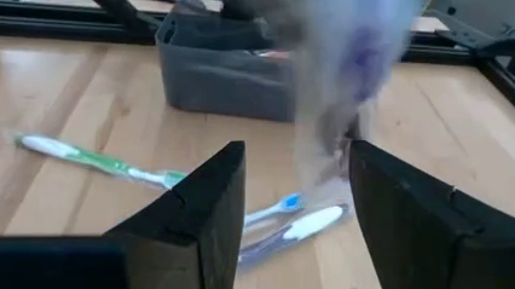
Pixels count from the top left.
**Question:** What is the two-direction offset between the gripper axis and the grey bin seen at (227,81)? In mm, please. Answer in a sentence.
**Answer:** Move the gripper 43mm left and 80mm down.

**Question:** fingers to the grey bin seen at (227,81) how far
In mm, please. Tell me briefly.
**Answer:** Something like 301mm.

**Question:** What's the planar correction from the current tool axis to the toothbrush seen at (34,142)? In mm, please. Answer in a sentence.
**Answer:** Go 221mm left and 119mm down.

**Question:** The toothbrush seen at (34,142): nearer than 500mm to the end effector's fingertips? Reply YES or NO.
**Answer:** YES

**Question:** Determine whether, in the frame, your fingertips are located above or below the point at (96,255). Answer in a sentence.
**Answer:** The fingertips appear above the point at (96,255) in the frame.

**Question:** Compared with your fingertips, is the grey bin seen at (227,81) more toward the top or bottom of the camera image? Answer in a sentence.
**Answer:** The grey bin seen at (227,81) is nearer the top of the camera image than the fingertips.

